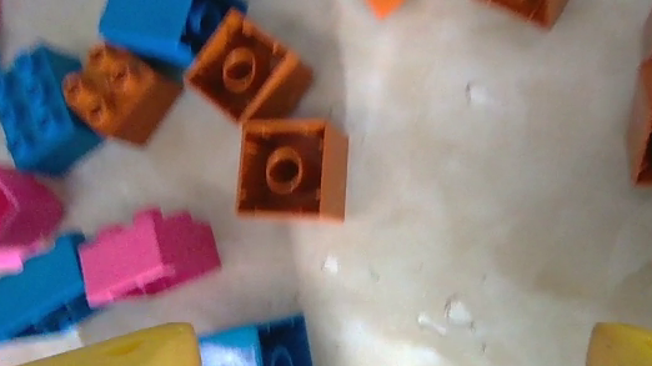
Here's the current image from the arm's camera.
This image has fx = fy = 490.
Suppose the image is cut down the middle and the two halves trade places. Would the pink lego at pixel (145,257) then sit in the right-hand half?
Yes.
If you stuck a marker halfway between the binned orange brick at pixel (245,73) and the pink lego at pixel (145,257), which side of the marker would the binned orange brick at pixel (245,73) be on, right or left?
Right.
